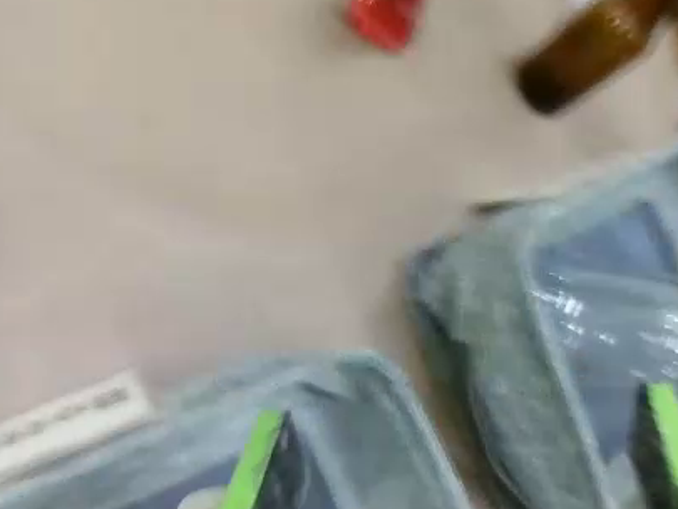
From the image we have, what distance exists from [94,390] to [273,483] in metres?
0.20

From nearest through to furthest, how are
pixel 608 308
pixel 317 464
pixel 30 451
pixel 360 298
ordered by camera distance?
1. pixel 30 451
2. pixel 317 464
3. pixel 360 298
4. pixel 608 308

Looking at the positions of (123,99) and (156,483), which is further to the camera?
(123,99)

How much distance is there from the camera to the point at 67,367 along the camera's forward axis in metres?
0.29

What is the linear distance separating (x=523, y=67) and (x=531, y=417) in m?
0.29

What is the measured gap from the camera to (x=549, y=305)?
1.332 ft

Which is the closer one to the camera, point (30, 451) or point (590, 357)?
point (30, 451)

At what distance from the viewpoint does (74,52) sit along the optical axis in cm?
33.9

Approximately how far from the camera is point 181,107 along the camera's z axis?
35.6 cm

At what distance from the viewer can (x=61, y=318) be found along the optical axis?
0.30m

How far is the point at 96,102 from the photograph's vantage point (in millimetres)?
337

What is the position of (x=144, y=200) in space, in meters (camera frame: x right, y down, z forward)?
(-0.111, -0.031, 0.333)

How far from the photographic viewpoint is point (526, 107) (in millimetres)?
461

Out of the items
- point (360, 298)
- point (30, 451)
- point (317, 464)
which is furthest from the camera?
point (360, 298)

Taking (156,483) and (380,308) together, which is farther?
(380,308)

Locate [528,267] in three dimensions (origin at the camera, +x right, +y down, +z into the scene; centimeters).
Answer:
(9.1, 0.6, 28.2)

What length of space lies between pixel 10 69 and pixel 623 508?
0.49 m

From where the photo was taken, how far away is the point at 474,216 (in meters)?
0.41

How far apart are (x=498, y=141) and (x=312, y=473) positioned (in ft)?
0.89

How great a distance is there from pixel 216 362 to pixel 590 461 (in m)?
0.20

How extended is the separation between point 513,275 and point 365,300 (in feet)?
0.35

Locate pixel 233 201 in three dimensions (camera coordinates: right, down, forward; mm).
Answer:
(-62, -31, 352)

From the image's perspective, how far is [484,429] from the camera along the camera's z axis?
32.1 centimetres
